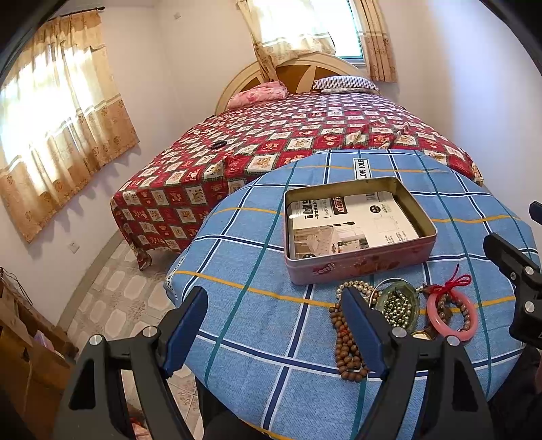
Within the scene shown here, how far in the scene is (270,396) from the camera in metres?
0.149

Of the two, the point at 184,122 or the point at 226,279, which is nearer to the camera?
the point at 226,279

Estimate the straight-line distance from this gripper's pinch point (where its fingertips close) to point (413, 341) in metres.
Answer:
0.090

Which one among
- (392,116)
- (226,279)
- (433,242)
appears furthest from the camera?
(392,116)

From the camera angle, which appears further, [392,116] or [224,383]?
[392,116]

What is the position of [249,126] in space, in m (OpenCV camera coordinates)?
(-0.128, -0.570, 1.010)

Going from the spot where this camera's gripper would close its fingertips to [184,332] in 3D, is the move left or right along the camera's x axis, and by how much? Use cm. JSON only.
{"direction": "left", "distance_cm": 3.7}

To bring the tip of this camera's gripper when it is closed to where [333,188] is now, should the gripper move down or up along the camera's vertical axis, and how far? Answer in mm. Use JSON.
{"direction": "up", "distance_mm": 109}

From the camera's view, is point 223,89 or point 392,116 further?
point 223,89

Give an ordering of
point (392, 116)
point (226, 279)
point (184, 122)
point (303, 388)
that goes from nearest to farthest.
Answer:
point (303, 388)
point (226, 279)
point (392, 116)
point (184, 122)

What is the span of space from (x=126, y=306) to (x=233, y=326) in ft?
4.198

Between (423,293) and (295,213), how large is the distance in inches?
9.31

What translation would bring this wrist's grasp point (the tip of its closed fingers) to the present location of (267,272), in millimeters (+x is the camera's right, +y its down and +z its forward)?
(-8, 19, 144)

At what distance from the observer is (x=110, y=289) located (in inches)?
46.35

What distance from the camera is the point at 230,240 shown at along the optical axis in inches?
12.96

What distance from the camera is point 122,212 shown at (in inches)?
35.76

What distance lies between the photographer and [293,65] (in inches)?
67.22

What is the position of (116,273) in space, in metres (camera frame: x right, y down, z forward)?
(-1.247, 0.321, 1.296)

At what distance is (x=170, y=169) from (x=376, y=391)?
95.0cm

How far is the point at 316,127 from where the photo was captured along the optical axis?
708 mm

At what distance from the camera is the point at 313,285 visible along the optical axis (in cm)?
25.1

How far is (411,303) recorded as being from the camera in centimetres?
18.0

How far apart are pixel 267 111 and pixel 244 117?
0.553 ft

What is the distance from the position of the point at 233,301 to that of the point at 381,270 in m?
0.189

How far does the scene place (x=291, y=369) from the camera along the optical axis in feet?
0.556

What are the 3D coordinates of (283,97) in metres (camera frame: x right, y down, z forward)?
(0.098, -1.288, 1.686)

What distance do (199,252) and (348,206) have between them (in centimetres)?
25.8
